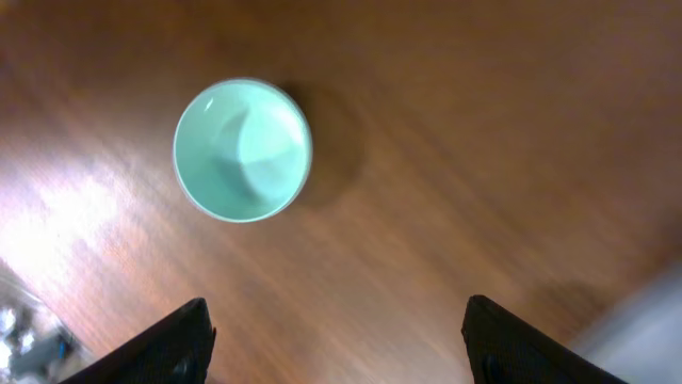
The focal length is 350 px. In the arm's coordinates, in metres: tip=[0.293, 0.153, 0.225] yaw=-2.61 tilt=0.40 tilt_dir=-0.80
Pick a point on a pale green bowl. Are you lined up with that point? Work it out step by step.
Pale green bowl: pixel (242, 144)
Going straight down, the gripper lands at: (365, 211)
Error right in the image ≈ -0.121 m
Error up in the image ≈ 0.064 m
Image right, in the arm's axes = (cos(yaw), sin(yaw)) = (cos(-2.61), sin(-2.61)) = (-0.862, -0.507)
Image up, in the arm's axes = (-sin(yaw), cos(yaw)) = (0.507, -0.862)
Move = error right × image right + error up × image up = -0.121 × (-0.862, -0.507) + 0.064 × (0.507, -0.862) = (0.137, 0.006) m
New position = tip + move = (0.293, 0.153) + (0.137, 0.006) = (0.430, 0.159) m
Length of the move = √(0.137² + 0.006²) = 0.137 m
Lined up (within 0.02 m)? 0.137 ≥ 0.02, so no
